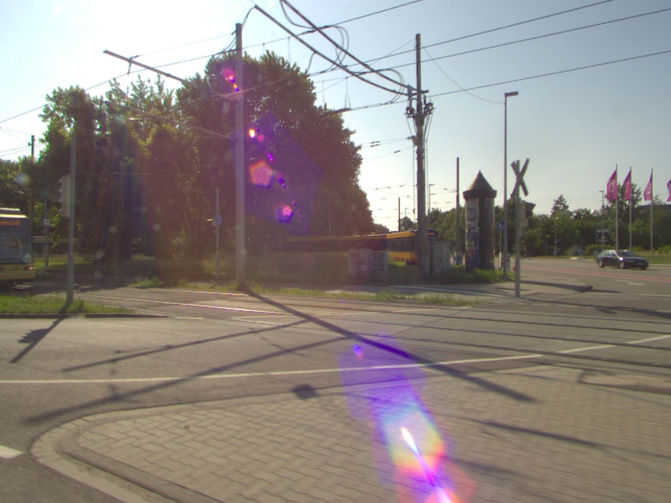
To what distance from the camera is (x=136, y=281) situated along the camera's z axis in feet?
73.4

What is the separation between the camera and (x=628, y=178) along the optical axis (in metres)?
65.3

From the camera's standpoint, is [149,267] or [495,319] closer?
[495,319]

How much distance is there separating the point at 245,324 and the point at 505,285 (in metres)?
14.1

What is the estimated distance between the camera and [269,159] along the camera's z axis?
38594 millimetres

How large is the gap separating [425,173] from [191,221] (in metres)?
42.4

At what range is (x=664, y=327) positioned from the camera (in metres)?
10.0

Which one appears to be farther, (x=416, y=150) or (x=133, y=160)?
(x=133, y=160)

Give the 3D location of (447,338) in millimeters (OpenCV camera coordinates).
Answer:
(2041, 1527, 8764)

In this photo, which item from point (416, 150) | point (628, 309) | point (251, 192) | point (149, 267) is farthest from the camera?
point (251, 192)

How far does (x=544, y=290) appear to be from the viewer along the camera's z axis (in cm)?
1921

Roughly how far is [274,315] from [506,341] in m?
5.50

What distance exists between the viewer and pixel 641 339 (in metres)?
8.87

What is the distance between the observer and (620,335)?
9.20 m

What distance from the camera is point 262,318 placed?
11113 millimetres

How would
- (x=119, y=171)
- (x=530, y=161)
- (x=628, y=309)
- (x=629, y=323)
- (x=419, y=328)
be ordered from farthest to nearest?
(x=119, y=171)
(x=530, y=161)
(x=628, y=309)
(x=629, y=323)
(x=419, y=328)

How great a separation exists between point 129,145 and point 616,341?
34711 mm

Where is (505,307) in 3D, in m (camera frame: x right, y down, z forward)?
(4.73, 1.49, 13.42)

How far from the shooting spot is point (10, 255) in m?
18.5

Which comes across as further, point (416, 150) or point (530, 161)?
point (416, 150)

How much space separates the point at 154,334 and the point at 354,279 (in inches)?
515

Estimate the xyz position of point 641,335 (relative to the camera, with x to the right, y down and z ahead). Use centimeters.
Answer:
(574, 152, 918)

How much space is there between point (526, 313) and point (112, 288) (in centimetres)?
1543
